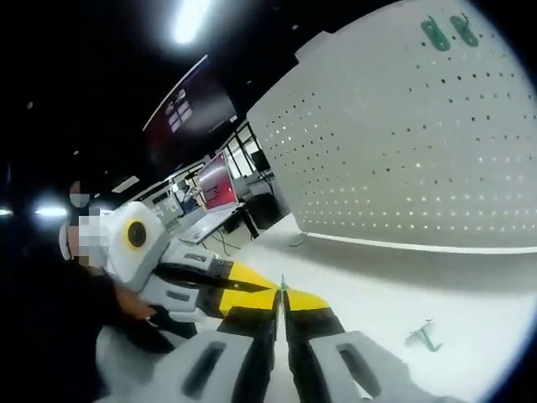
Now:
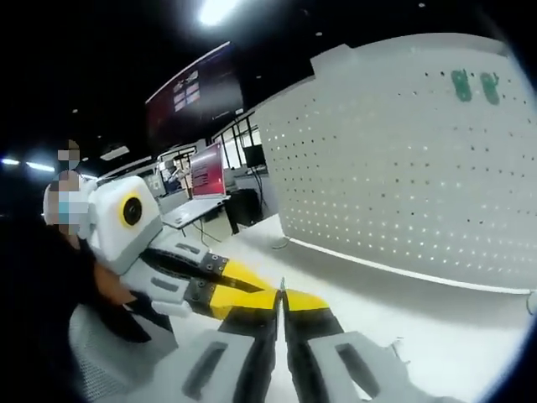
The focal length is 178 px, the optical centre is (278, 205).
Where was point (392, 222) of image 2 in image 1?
[402, 196]
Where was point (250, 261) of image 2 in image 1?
[270, 263]
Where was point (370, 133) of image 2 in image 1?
[359, 108]
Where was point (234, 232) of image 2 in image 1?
[254, 237]
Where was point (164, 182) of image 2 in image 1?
[180, 203]
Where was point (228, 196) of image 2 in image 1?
[241, 203]
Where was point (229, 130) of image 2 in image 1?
[233, 140]
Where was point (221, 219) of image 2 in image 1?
[242, 227]
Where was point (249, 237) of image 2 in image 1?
[267, 239]
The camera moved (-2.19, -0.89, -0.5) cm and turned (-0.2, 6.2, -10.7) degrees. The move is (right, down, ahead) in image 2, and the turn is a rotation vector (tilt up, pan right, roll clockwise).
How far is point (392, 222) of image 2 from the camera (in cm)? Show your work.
Same point in image 1: (402, 196)
Lens distortion: too large to triangulate
Depth by eye ≈ 25.3 cm
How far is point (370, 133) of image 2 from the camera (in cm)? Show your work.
Same point in image 1: (359, 108)
Lens distortion: too large to triangulate
Depth by eye ≈ 23.1 cm
